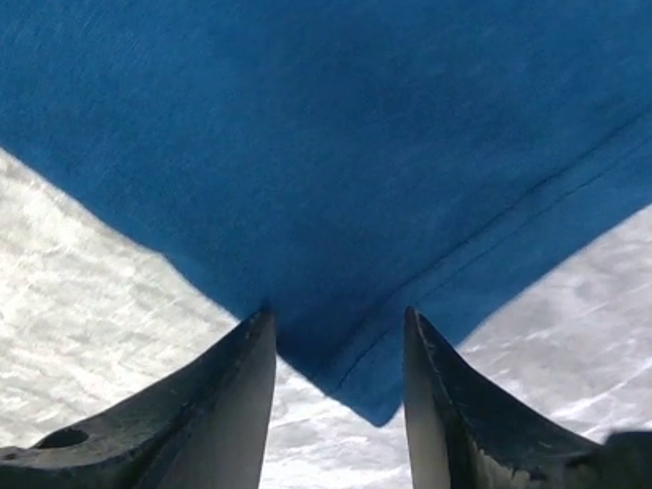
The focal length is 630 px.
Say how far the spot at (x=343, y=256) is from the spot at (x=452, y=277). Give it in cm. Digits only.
2.9

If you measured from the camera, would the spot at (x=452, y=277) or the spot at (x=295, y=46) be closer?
spot at (x=295, y=46)

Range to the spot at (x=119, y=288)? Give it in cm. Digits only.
14.9

